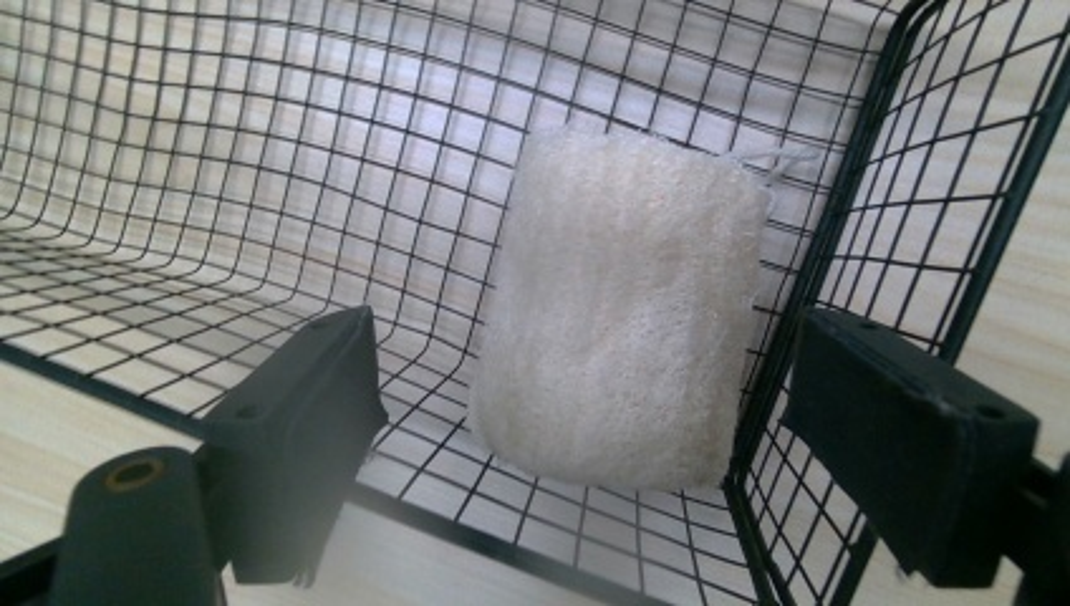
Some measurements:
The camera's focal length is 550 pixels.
Input: What would you say the width of the white furry roll at <622, 316> is, in millimeters?
Output: Roughly 57mm.
Input: Which one is more distant from the lens: the white furry roll at <622, 316> or the basket at <261, 147>?
Output: The basket.
